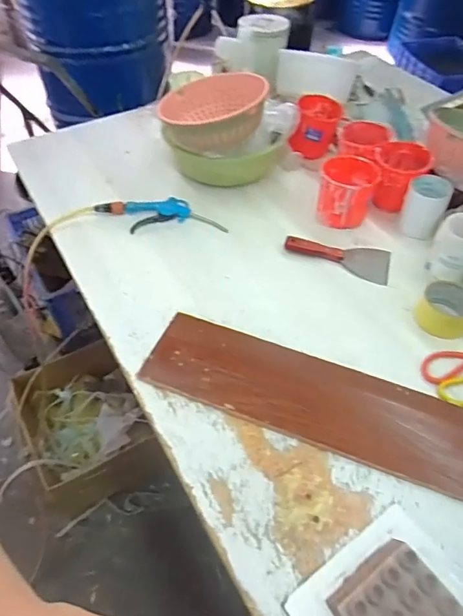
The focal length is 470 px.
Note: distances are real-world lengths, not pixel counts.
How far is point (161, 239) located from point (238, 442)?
1.557 ft

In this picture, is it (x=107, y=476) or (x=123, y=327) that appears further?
(x=107, y=476)

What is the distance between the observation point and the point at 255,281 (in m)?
0.905

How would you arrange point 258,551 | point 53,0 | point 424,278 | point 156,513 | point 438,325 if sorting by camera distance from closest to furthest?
point 258,551
point 438,325
point 424,278
point 156,513
point 53,0

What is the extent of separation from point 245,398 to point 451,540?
0.333m

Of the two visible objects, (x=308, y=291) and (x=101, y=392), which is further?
(x=101, y=392)

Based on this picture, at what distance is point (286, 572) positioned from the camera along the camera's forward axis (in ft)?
1.921

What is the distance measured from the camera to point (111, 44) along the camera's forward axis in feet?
6.035

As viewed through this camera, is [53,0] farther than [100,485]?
Yes

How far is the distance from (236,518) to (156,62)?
1.839 m

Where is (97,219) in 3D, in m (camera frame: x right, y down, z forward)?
(-0.288, -0.190, 1.021)

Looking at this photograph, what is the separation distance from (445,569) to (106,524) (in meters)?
1.097

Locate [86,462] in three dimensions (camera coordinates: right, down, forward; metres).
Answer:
(-0.435, 0.466, 1.426)

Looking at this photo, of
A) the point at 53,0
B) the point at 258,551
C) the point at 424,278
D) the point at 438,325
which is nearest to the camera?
the point at 258,551

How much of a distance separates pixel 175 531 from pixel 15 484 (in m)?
0.506

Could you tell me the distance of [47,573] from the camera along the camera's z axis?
1.296 m

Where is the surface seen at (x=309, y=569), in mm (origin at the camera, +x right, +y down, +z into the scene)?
(97, 325, 588)

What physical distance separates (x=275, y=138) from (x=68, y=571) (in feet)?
4.110

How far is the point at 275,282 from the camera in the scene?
35.63 inches

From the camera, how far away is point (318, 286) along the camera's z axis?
89.7cm

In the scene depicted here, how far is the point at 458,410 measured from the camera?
73.3 cm

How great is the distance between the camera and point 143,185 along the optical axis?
1090 millimetres

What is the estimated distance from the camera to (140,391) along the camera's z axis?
2.455ft
